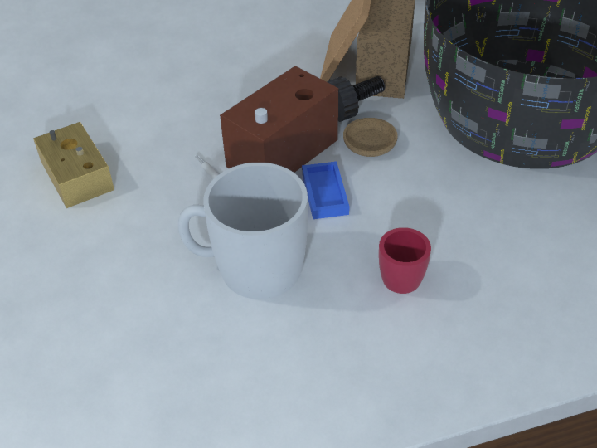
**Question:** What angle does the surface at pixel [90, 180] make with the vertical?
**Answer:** ~0 deg

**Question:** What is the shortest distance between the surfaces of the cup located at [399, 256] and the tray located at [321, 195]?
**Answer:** ~76 millimeters

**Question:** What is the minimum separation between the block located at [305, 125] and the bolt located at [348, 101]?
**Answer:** ~19 millimeters

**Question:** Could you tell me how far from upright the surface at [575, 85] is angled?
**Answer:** ~0 deg

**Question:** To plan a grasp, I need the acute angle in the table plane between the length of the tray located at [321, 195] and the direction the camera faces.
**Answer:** ~8 deg

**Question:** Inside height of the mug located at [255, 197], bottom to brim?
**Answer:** ~87 millimeters

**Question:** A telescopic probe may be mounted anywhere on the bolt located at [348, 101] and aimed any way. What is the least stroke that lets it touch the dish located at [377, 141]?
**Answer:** ~7 millimeters

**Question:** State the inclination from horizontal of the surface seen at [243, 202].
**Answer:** ~87 deg

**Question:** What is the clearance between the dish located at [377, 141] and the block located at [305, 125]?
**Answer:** ~6 millimeters

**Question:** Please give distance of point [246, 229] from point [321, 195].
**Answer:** ~96 millimeters

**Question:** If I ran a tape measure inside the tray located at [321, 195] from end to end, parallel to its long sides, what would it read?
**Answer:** ~60 millimeters

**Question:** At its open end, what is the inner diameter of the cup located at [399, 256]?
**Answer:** ~38 millimeters

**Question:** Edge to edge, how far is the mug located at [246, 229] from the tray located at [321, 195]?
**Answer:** ~40 millimeters

